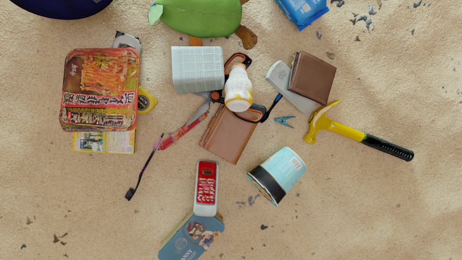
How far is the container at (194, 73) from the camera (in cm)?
74.2
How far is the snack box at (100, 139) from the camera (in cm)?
77.9
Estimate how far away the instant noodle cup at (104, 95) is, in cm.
72.1
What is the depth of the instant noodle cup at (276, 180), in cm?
81.7
